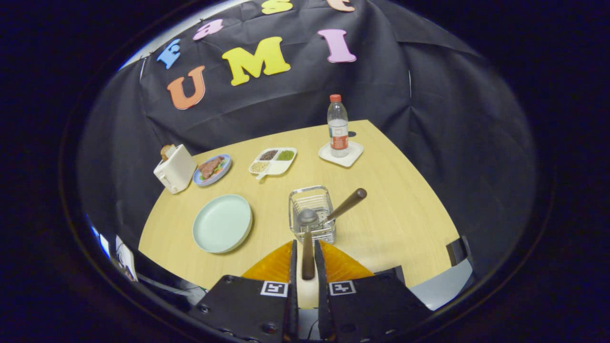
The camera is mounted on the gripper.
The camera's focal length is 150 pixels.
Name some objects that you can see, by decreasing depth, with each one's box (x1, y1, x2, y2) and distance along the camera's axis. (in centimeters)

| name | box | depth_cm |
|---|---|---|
| blue oval plate | [193, 154, 232, 187] | 58.6 |
| cooked meat | [198, 156, 224, 180] | 58.6 |
| white divided dish | [318, 140, 364, 167] | 52.0 |
| white divided dish | [249, 147, 297, 175] | 51.8 |
| plastic bottle | [327, 94, 348, 158] | 40.6 |
| light green plate | [193, 194, 252, 253] | 36.5 |
| metal wire basket | [288, 185, 336, 244] | 30.8 |

